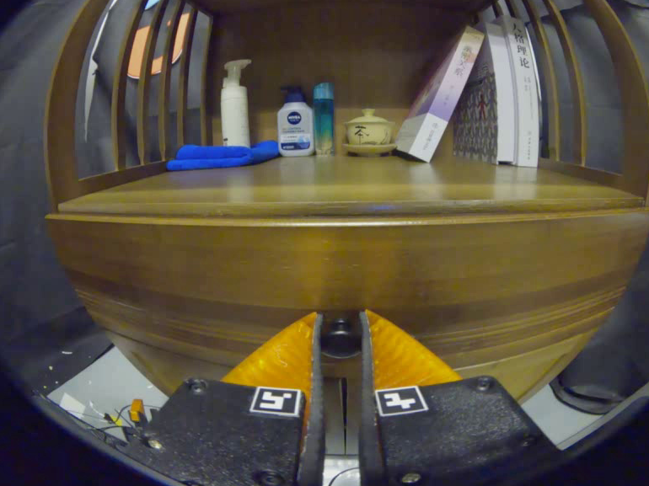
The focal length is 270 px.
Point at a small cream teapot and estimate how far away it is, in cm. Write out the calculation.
Pixel: (370, 130)
Edges: (345, 126), (393, 126)
Size in pixels = 393 - 345 = 48 px
Physical size ≈ 7.2 cm
Distance = focal length * physical size / size in pixels = 270 * 7.2 / 48 = 40.5 cm
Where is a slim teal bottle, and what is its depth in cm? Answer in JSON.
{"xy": [321, 93], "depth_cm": 40.4}
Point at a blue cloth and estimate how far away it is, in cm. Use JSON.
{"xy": [197, 156], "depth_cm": 33.6}
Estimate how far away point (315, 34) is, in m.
0.405
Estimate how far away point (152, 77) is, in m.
0.267
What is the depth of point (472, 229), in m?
0.138
